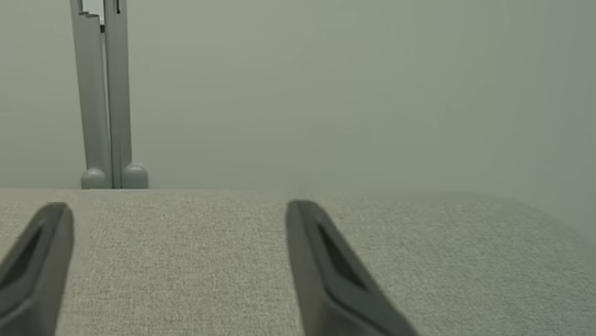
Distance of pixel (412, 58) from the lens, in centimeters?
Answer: 77.3 cm
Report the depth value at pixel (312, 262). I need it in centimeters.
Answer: 9.2 cm
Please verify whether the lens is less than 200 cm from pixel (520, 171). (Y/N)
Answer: Y
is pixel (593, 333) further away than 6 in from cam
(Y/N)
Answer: Y
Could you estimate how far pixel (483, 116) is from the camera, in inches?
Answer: 32.7 in
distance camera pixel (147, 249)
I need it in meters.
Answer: 0.360 m
